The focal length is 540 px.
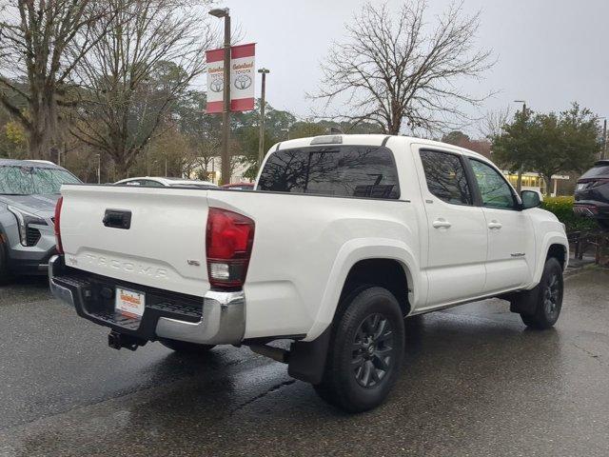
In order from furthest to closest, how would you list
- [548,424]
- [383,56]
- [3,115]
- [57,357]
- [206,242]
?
[3,115] > [383,56] > [57,357] > [548,424] > [206,242]

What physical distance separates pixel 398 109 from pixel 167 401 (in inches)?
546

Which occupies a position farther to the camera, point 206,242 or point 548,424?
point 548,424

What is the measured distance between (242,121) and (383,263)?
235 feet

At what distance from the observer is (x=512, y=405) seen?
12.6 feet

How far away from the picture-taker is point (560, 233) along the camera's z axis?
19.9 ft

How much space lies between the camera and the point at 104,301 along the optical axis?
3551mm

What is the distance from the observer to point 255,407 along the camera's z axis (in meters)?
3.70

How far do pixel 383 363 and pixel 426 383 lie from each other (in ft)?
2.34

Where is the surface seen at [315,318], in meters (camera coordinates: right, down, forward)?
(0.06, 0.52, 3.17)

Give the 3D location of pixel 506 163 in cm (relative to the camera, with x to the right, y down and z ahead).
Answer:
(1136, -366, 3059)

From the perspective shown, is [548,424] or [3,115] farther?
[3,115]

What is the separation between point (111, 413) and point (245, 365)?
1.27 meters

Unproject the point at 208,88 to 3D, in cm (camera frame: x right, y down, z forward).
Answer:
(-232, -340, 1319)

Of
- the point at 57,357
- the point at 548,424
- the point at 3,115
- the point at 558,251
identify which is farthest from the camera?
the point at 3,115

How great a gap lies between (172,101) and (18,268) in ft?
46.0

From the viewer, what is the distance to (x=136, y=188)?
326cm

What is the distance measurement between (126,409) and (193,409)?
1.44ft

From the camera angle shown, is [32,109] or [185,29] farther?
[185,29]

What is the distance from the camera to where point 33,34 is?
13.2 m

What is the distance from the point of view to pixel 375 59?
16.8 m

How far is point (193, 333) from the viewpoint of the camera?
9.50ft

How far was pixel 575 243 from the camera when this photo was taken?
1194cm
